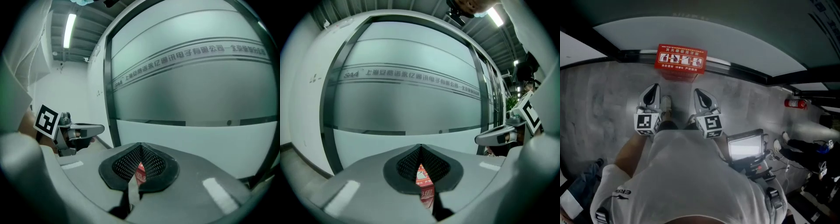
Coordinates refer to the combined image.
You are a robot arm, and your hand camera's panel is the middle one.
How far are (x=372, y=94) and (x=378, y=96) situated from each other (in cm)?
5.2

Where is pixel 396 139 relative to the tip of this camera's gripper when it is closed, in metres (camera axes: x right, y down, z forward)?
(-0.205, 0.183, 0.397)

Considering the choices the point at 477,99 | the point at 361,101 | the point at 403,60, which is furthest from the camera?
the point at 477,99

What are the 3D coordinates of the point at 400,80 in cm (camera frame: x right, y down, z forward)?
(-16.5, -26.9, 53.4)

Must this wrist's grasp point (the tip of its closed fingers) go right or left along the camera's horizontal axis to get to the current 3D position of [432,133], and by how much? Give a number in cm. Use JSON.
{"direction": "right", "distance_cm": 11.5}

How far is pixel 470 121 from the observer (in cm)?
76.5

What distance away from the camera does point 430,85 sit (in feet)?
2.000

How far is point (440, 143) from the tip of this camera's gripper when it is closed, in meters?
0.606

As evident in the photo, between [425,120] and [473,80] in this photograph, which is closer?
[425,120]

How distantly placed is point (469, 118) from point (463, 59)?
95.0 centimetres

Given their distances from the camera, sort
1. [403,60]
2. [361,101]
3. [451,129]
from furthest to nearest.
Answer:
1. [451,129]
2. [403,60]
3. [361,101]

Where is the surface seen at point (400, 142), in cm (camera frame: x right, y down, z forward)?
(-16.3, 25.7, 51.5)

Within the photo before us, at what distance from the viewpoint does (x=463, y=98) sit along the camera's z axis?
0.732 meters

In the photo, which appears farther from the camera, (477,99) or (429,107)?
(477,99)

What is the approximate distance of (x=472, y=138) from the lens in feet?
2.537

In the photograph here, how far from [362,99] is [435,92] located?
2.161 ft

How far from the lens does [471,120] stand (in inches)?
30.25

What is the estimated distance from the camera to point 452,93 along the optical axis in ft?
2.251

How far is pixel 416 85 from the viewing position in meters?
0.572

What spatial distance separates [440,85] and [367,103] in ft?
2.293

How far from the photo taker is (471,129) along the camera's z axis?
76.6cm

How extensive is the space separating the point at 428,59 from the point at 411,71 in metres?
0.288

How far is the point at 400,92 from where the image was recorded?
532mm

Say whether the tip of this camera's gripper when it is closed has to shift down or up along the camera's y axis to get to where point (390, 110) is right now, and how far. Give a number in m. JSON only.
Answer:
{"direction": "up", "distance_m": 0.058}

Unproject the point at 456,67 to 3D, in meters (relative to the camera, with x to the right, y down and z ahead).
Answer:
(0.491, -0.603, 0.732)

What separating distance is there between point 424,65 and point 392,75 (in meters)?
0.335

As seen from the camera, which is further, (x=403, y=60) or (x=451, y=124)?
(x=451, y=124)
